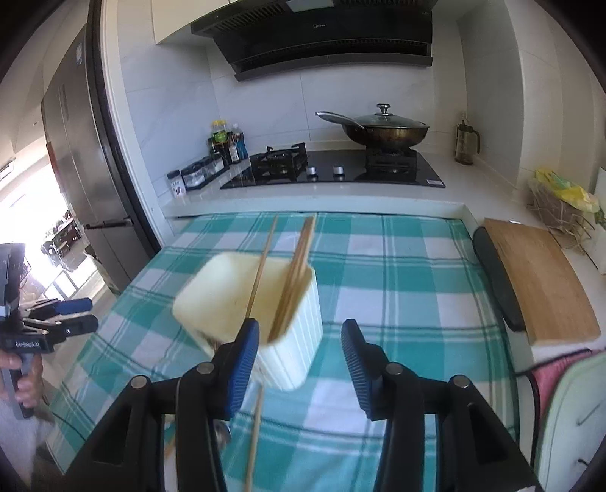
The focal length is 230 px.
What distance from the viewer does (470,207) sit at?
46.2 cm

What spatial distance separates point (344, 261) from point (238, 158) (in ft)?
2.912

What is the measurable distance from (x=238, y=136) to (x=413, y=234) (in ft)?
3.203

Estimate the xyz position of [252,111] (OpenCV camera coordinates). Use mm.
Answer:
(-242, -774, 996)

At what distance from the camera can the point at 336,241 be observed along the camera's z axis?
20.73 inches

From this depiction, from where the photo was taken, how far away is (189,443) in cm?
4.2

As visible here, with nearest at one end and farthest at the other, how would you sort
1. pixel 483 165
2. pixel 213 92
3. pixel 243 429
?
pixel 243 429, pixel 483 165, pixel 213 92

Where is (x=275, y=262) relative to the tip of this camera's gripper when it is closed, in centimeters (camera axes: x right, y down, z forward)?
(-3.2, -3.6, 17.5)

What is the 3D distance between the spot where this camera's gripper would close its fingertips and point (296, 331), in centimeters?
10.8

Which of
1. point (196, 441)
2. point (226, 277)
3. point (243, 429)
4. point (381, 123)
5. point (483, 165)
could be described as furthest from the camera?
point (483, 165)

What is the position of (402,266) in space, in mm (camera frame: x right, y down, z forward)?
(205, 9, 430)

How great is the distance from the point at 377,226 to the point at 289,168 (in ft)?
1.430

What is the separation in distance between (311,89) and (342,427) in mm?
1191

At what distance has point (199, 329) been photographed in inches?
9.23

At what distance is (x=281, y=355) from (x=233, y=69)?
1167mm

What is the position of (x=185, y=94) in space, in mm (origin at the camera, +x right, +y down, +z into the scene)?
(-524, -770, 770)

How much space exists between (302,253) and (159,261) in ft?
1.664

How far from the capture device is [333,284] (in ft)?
1.394

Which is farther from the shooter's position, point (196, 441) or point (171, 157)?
point (171, 157)

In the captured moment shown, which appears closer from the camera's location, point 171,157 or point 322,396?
point 322,396

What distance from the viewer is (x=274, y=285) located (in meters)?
0.319

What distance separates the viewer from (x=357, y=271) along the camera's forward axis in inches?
17.36

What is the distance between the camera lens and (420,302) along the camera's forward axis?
354 mm

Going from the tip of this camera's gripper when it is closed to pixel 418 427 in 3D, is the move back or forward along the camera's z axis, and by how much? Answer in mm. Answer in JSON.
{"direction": "back", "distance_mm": 82}

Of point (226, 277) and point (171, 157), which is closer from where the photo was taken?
point (226, 277)

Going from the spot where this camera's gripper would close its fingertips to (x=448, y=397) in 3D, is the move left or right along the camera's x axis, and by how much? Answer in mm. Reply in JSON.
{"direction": "right", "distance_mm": 53}

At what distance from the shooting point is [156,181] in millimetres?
744
